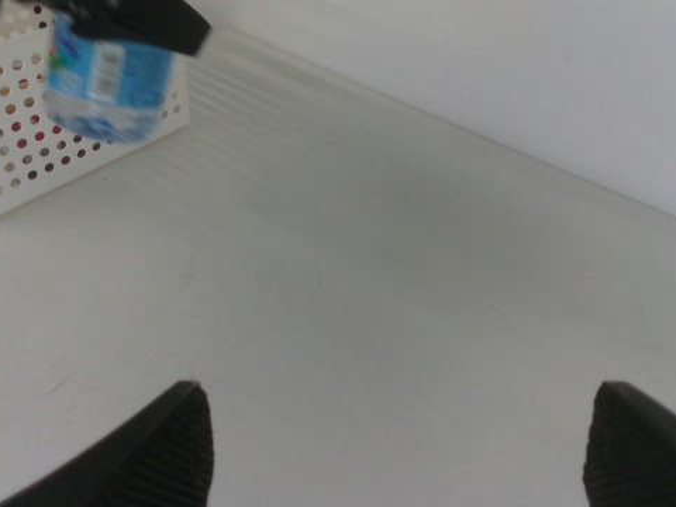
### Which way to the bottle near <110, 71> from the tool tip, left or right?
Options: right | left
left

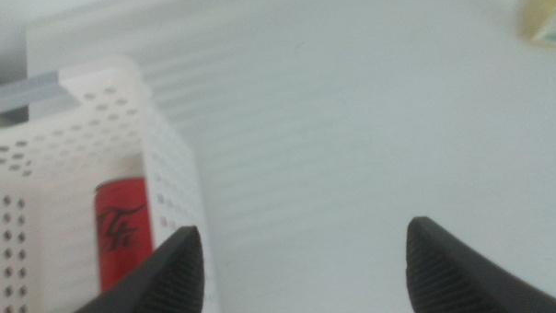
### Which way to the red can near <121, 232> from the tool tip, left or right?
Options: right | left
left

